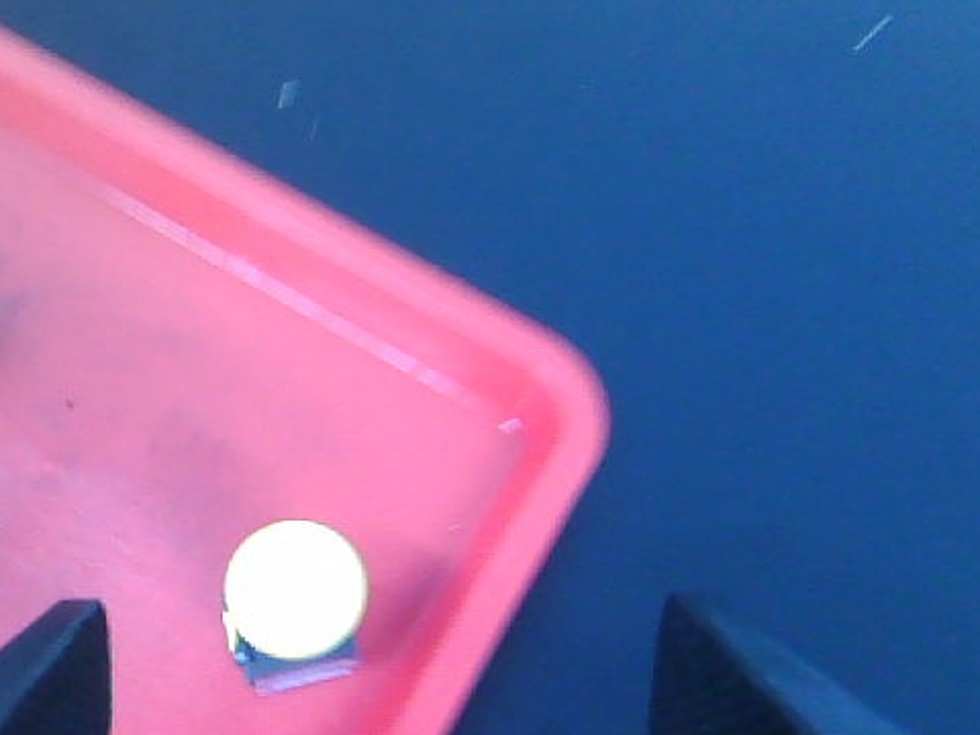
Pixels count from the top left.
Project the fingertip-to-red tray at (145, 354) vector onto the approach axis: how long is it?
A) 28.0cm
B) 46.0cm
A)
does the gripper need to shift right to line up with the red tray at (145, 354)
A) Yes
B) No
B)
